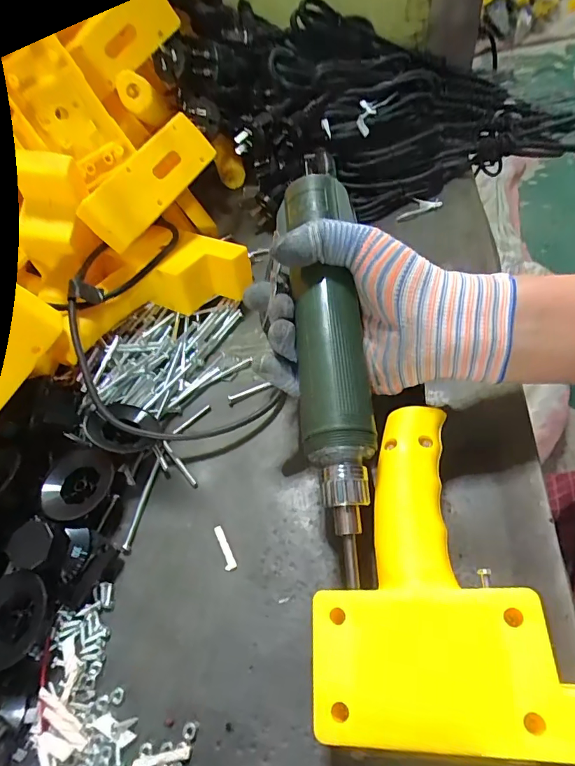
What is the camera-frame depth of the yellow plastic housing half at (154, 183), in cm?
36.3
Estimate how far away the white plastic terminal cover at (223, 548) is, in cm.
28.3
